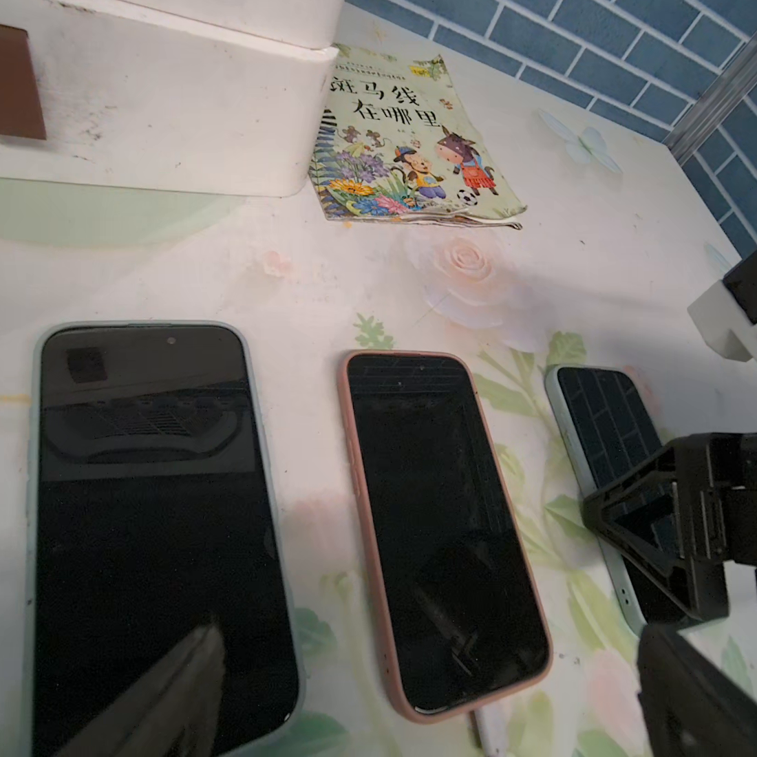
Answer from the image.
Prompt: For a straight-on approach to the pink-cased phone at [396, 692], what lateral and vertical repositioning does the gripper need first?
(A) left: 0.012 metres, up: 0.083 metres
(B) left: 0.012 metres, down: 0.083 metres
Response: B

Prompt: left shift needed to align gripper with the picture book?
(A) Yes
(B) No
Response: A

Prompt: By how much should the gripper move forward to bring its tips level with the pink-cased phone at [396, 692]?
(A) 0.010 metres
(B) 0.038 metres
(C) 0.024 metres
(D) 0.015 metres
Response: B

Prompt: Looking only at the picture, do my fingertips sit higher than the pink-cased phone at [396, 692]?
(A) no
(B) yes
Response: B

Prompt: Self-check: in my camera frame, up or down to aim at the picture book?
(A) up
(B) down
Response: A

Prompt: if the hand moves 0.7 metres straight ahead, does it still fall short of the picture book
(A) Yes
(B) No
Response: B

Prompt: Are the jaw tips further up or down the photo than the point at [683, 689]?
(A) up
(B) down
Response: A

